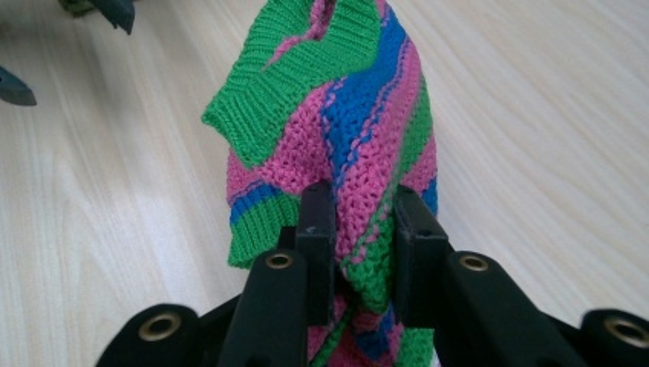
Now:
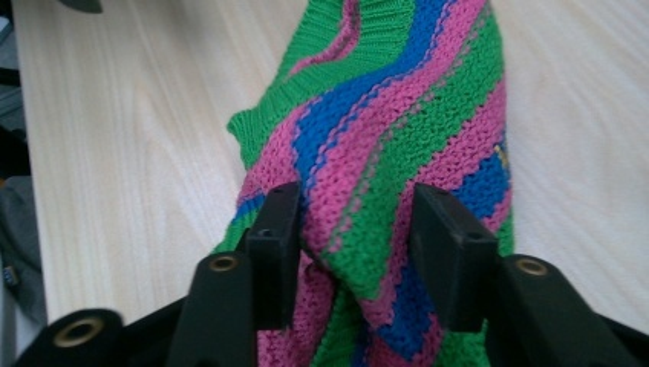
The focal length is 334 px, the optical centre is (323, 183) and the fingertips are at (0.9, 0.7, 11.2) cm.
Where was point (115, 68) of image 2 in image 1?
[36, 134]
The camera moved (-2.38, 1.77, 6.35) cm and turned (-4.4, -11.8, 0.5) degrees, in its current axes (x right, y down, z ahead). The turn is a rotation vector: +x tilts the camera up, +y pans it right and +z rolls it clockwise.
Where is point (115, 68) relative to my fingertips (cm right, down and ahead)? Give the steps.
Match in image 1: (36, 134)
Lens distortion: small
With the camera's turn undone = (36, 134) rotated by (4.4, 11.8, -0.5) degrees = (136, 118)
Parallax in y = 118 - 68 = 50 px
Pixels from centre = 118 - 183 = -65 px
Depth = (focal length * move down - pixels from centre * move ahead) / parallax = (334 * 1.77 - (-65) * 6.35) / 50 = (591.18 - (-412.75)) / 50 = 1003.93 / 50 = 20.1 cm
Right of the camera: about -12.7 cm
Down from the camera: about -7.0 cm
Offset = (right, down, depth) - fingertips = (-12.7, -7.0, 20.1) - (0.9, 0.7, 11.2) = (-13.6, -7.7, 8.9) cm
Between the fingers? no
